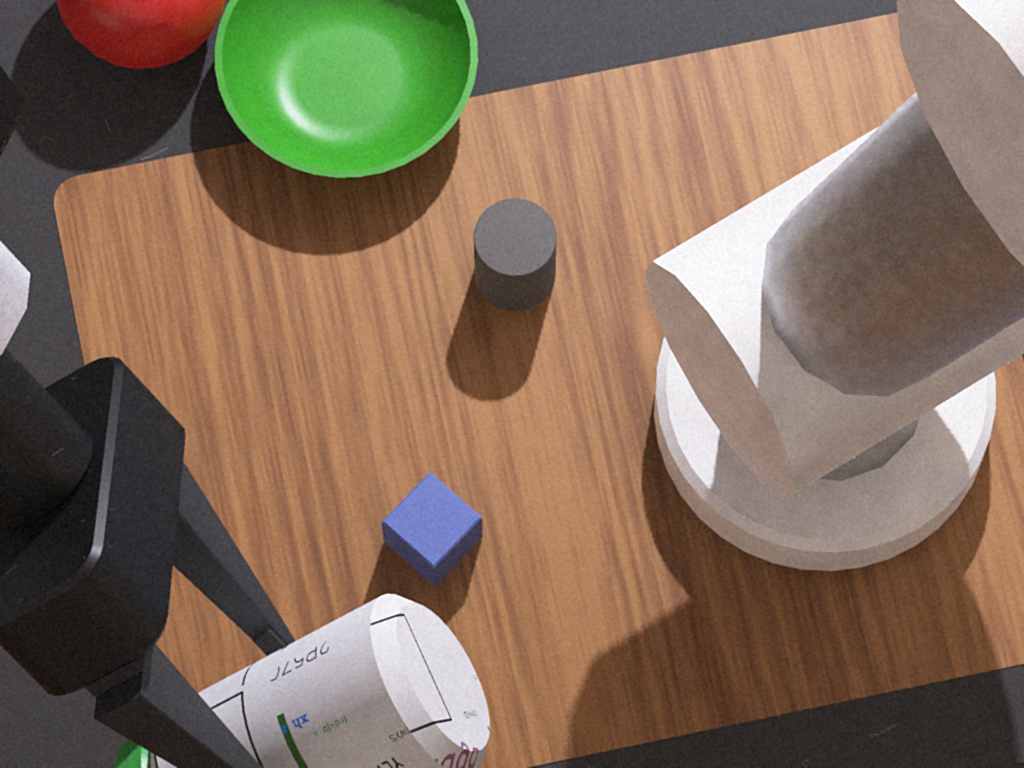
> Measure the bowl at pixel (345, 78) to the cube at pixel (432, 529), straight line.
0.7 ft
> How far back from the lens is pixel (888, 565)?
5.7 ft
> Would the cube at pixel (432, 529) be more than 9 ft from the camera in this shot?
no
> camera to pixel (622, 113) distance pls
6.0 ft
